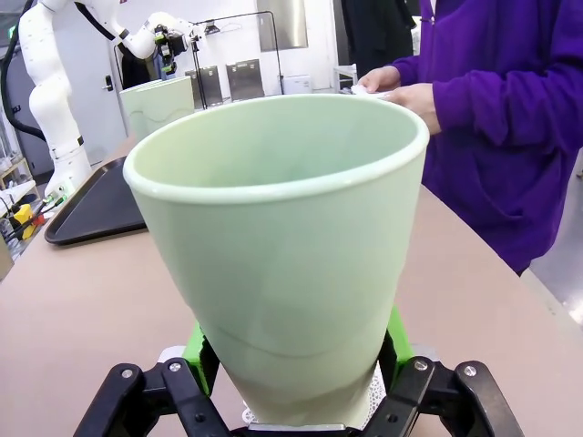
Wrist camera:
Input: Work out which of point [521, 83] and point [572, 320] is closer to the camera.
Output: Point [521, 83].
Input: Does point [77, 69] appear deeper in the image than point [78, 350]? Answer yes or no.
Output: Yes.
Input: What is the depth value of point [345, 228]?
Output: 6.1 cm.
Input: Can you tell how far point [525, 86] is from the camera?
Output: 33.2 cm.
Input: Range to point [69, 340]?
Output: 23.9 cm.
